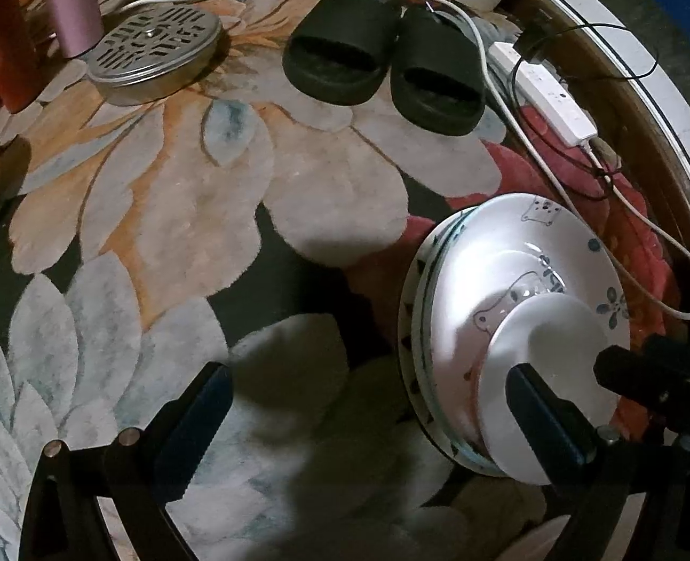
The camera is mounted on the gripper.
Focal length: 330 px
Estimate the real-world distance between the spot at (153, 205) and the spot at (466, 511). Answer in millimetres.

313

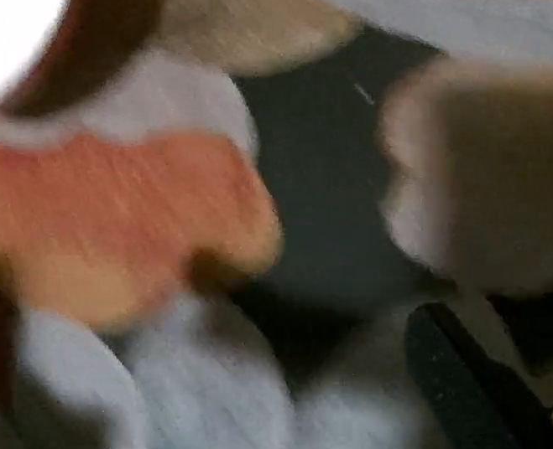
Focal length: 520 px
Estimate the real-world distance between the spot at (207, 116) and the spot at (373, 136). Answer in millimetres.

61

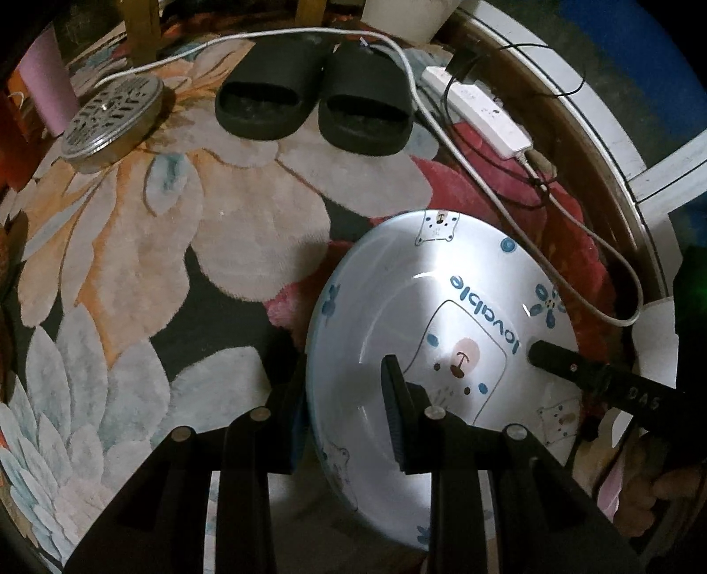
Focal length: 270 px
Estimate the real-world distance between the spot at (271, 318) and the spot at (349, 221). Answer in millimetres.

97

